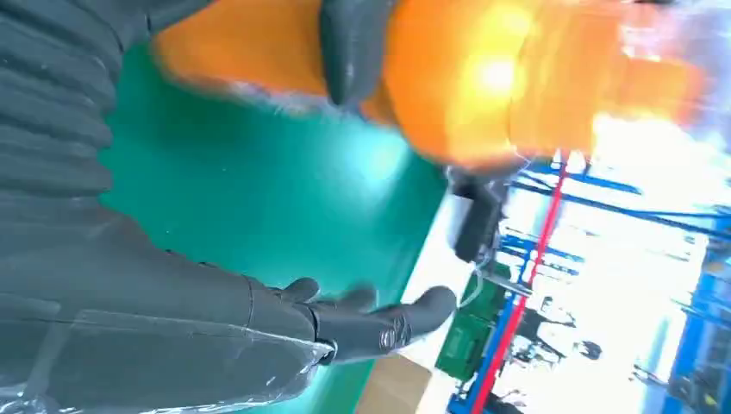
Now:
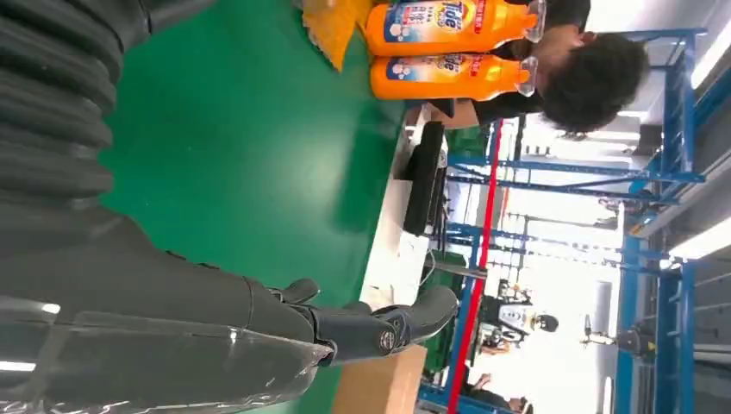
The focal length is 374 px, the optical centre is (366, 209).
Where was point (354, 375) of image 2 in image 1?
[375, 397]
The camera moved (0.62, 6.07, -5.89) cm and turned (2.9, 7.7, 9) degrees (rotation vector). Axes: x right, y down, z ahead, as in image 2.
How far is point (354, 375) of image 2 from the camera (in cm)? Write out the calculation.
In image 1: (375, 397)
Lens distortion: small
With the camera's turn undone = (375, 397) rotated by (-2.9, -7.7, -9) degrees = (356, 422)
Disparity in y = 422 - 375 = 47 px
Pixels from centre = 422 - 209 = 213 px
Depth = (focal length * move down - pixels from centre * move ahead) / disparity = (374 * 6.07 - 213 * (-5.89)) / 47 = (2270.18 - (-1254.57)) / 47 = 3524.75 / 47 = 75.0 cm
